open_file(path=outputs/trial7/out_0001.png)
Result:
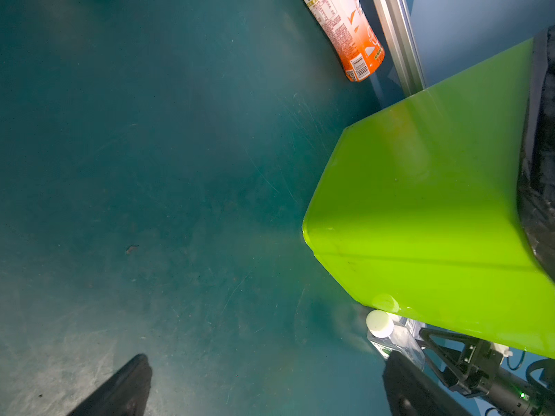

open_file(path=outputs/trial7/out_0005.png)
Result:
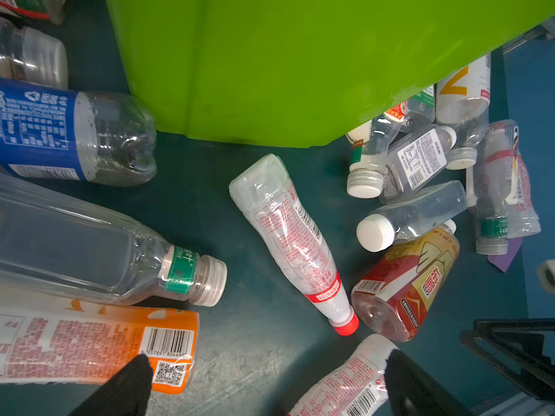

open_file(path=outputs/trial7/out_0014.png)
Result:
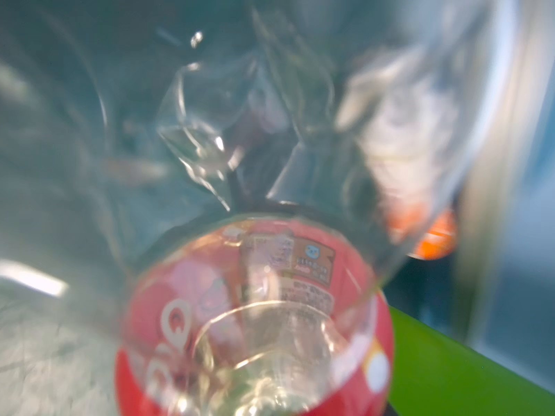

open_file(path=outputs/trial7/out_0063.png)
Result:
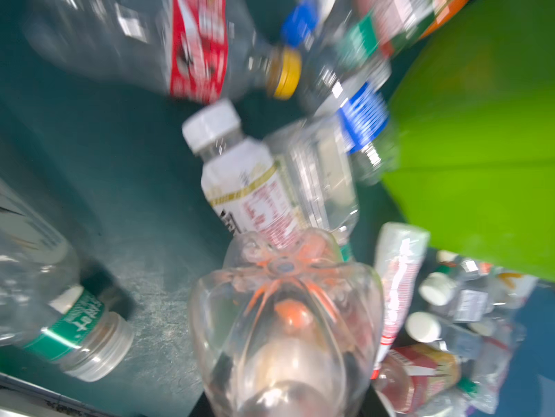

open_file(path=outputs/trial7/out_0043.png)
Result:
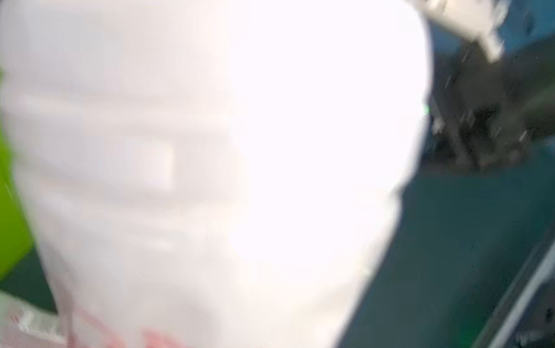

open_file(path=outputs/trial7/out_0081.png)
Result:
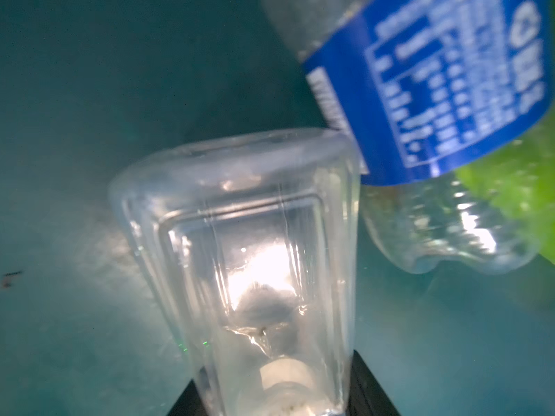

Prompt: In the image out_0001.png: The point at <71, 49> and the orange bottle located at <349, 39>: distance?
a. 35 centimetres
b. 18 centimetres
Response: a

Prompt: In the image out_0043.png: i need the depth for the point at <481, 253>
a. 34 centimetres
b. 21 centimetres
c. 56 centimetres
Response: c

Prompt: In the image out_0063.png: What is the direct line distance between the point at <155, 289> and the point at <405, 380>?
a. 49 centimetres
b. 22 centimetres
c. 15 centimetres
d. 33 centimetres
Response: d

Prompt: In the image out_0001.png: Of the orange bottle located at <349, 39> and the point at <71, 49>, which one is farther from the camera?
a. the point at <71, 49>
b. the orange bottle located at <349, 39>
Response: b

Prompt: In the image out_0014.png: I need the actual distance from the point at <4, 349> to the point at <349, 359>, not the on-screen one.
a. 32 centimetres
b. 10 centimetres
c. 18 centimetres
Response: c

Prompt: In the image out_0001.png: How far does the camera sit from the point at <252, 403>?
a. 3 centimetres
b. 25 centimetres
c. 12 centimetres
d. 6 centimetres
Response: b

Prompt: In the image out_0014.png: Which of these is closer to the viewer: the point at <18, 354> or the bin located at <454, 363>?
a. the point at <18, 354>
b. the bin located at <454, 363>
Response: a

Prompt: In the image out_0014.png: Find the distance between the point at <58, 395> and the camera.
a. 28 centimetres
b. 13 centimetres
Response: b

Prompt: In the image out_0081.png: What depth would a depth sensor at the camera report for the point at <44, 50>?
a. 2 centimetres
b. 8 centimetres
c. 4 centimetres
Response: b

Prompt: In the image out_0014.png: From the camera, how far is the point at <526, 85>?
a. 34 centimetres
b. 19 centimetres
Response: b

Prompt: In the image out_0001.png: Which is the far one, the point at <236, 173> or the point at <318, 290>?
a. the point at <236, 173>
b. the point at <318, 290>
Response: b

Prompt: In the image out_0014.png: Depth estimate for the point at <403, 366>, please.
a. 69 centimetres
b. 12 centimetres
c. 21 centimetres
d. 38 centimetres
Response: c

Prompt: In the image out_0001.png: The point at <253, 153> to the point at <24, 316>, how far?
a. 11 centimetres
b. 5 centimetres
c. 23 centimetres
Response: c

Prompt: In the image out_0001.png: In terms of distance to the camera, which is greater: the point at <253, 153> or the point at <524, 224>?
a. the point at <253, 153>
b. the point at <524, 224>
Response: a

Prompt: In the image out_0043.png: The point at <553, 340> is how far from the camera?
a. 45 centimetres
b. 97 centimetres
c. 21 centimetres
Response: a

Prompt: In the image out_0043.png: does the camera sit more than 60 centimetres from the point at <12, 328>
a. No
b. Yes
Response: a

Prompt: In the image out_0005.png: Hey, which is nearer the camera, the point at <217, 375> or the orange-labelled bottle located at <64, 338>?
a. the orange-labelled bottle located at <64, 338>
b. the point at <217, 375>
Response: a

